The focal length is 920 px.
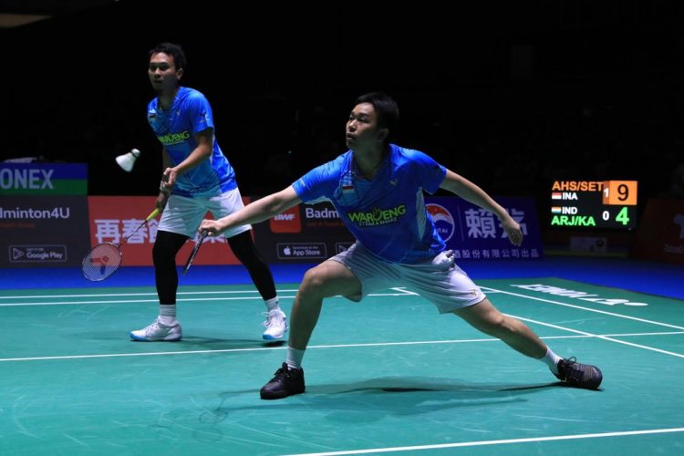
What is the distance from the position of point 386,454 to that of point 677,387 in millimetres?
2132

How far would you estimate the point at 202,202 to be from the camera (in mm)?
6238

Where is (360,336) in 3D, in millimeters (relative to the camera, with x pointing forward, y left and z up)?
(6578, -133, -778)

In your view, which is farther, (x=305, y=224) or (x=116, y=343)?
(x=305, y=224)

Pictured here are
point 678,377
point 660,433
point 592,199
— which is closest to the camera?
point 660,433

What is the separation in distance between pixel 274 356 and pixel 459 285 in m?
1.64

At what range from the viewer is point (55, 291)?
8961mm

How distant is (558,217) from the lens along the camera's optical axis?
13.5 meters

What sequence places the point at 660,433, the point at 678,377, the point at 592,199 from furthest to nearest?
the point at 592,199 → the point at 678,377 → the point at 660,433

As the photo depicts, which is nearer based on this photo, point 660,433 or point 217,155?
point 660,433

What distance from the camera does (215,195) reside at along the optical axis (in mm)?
6219

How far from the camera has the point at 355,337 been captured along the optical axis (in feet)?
21.4

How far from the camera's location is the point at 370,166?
4562 mm

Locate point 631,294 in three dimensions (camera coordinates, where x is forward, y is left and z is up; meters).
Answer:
(9.23, -2.90, -0.66)

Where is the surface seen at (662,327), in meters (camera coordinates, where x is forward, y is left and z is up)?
(7.13, -2.48, -0.77)

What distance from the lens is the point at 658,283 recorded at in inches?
421

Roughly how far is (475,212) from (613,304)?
4374mm

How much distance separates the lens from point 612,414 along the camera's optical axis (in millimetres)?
4355

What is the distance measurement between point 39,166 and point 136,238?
1424 mm

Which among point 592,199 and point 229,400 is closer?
point 229,400

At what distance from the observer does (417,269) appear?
4664mm

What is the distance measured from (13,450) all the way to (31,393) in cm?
106

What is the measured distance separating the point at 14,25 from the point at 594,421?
52.2ft
